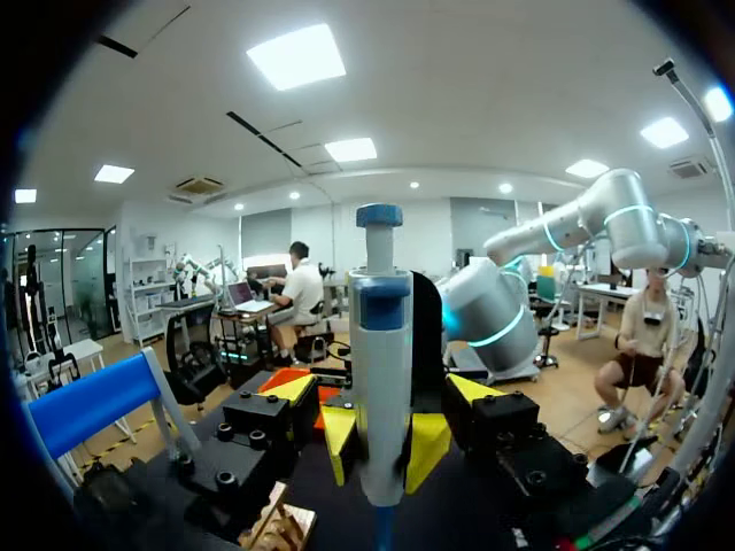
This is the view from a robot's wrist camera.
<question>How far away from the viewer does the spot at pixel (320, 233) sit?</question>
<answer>About 5.48 meters</answer>
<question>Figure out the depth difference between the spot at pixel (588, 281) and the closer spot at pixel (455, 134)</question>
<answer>About 0.93 meters</answer>
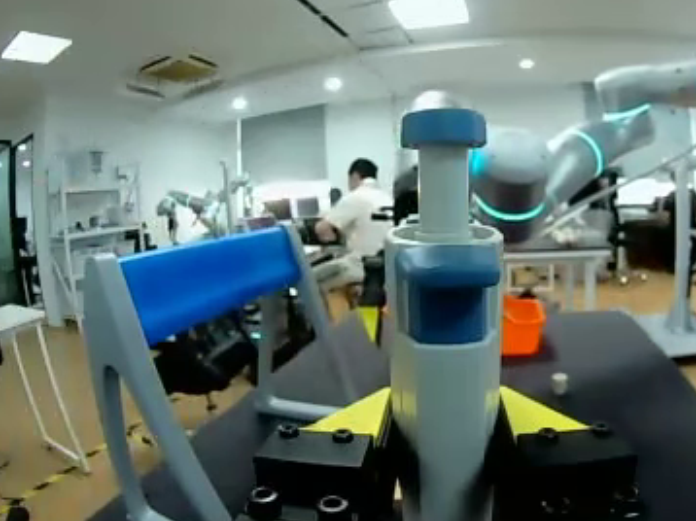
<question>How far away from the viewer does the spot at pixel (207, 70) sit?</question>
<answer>About 4.07 meters</answer>
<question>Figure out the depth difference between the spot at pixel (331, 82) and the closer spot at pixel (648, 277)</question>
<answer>About 0.91 meters</answer>
